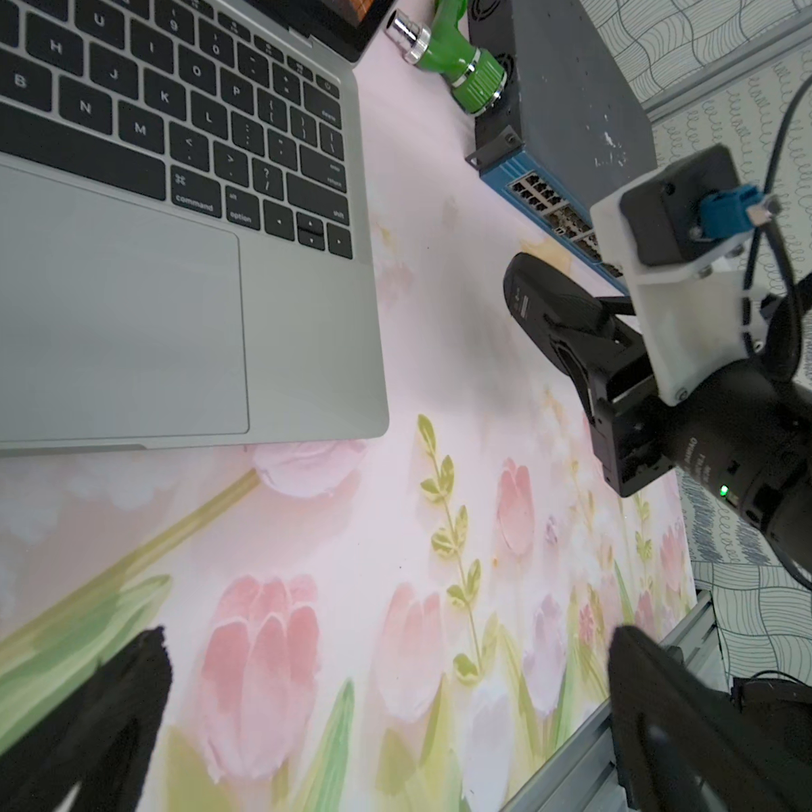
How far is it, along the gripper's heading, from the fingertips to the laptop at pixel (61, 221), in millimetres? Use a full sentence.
Along where the gripper points, the separation between its tips and the laptop at pixel (61, 221) is 106 millimetres.
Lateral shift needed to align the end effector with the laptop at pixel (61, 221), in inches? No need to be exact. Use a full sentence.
Lining my fingers up with the laptop at pixel (61, 221) takes a sideways move of 5 inches to the left.
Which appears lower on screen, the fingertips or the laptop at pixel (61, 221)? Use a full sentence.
In the camera image, the fingertips appear lower than the laptop at pixel (61, 221).
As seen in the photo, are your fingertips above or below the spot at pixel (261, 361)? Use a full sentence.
In the photo, the fingertips are below the spot at pixel (261, 361).
